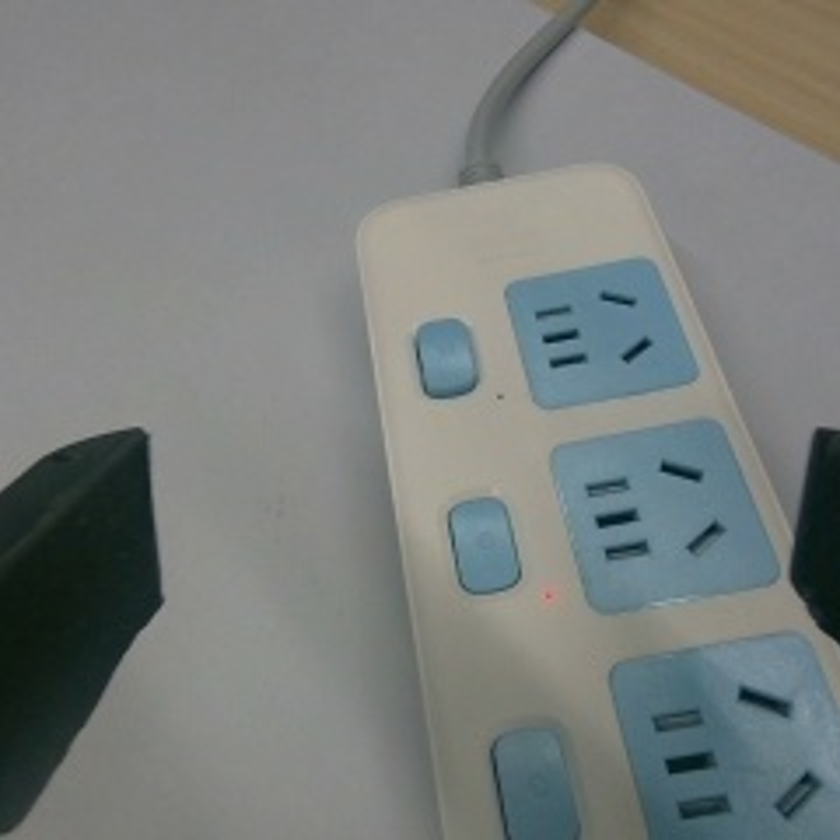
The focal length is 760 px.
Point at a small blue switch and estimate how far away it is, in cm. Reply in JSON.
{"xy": [446, 341], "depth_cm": 16.3}
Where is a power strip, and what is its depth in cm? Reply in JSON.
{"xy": [645, 708], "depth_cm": 12.3}
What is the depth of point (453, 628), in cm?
13.5
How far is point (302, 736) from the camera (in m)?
0.156
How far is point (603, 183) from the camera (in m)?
0.182
